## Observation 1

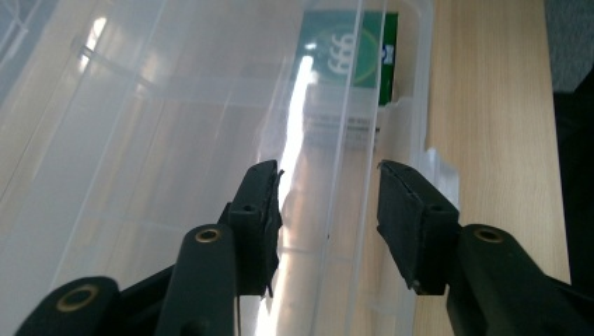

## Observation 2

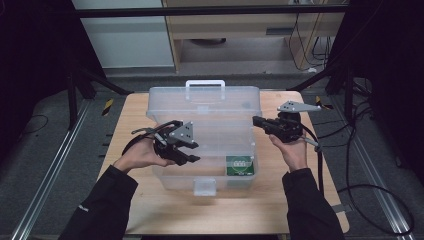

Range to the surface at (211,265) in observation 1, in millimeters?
Approx. 61 millimetres.
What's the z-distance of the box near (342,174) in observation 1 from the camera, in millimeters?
Approx. 278 millimetres.
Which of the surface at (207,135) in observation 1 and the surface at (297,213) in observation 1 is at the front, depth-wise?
The surface at (297,213) in observation 1.
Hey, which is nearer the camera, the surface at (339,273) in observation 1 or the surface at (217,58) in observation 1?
The surface at (339,273) in observation 1.
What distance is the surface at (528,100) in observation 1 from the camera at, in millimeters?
Approx. 271 millimetres.
